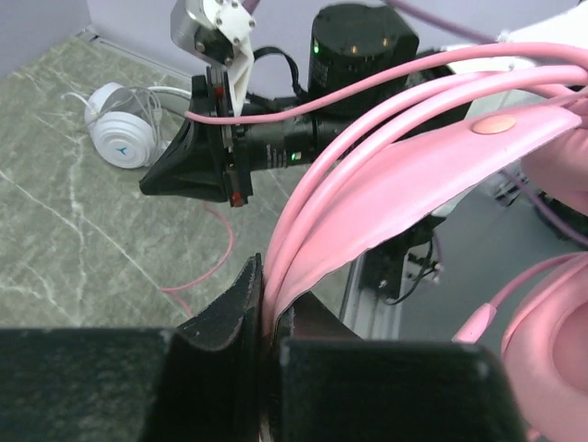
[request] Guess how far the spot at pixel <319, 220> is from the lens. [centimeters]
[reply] 10.5 cm.
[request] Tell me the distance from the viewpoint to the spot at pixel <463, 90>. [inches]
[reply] 3.8 in.
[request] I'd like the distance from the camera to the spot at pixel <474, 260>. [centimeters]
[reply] 69.0 cm.
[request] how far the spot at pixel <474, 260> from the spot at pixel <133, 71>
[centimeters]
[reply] 78.3 cm.
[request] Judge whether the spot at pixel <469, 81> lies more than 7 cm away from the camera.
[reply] Yes.
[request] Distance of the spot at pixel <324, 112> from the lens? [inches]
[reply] 10.9 in.
